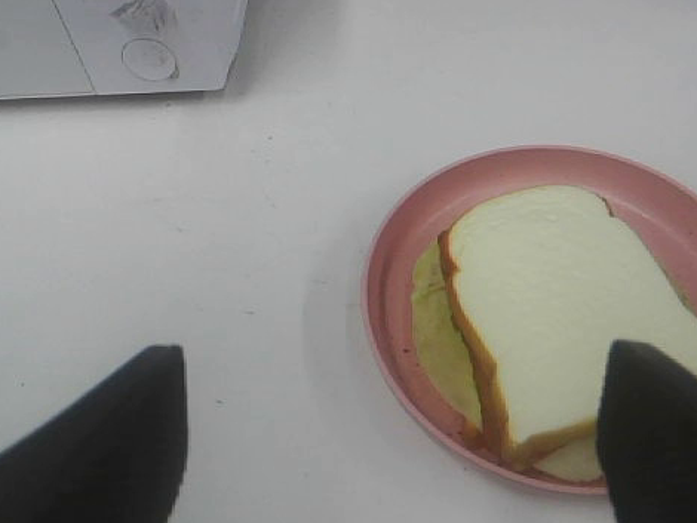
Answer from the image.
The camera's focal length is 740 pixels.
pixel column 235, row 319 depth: 427 millimetres.
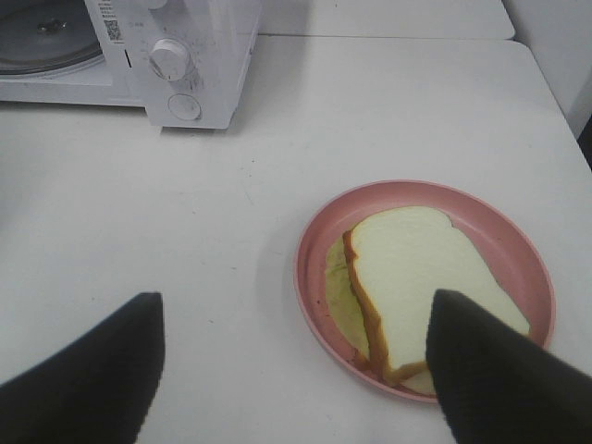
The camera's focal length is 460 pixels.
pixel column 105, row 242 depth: 448 millimetres.
